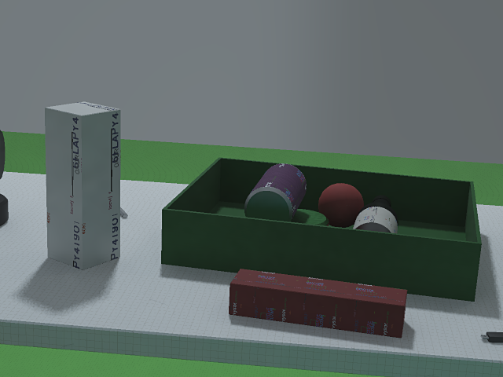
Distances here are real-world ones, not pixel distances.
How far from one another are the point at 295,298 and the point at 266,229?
148mm

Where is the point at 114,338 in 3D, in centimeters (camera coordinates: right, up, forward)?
(-14.9, -16.3, 94.4)

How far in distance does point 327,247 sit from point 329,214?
17.1 centimetres

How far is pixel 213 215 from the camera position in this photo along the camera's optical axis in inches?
43.49

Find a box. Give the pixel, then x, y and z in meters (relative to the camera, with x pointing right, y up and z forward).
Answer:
(318, 302), at (0.074, -0.127, 0.963)

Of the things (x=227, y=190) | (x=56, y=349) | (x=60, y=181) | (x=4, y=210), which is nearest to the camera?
(x=60, y=181)

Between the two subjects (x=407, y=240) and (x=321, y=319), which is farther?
(x=407, y=240)

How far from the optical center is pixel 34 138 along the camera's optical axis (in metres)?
5.897

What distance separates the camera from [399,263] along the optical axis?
42.11 inches

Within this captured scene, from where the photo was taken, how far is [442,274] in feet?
3.483

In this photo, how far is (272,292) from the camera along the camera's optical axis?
973 mm

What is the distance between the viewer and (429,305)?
104.4 cm

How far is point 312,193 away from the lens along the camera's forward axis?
1378 mm

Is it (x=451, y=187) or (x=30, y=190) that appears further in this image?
(x=30, y=190)

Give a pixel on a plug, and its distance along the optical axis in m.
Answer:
(493,337), 0.950 m

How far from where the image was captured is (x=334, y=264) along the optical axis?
1.088 meters

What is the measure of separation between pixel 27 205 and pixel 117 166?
0.304 m

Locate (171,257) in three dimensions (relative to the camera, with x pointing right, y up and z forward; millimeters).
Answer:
(-104, -90, 1132)
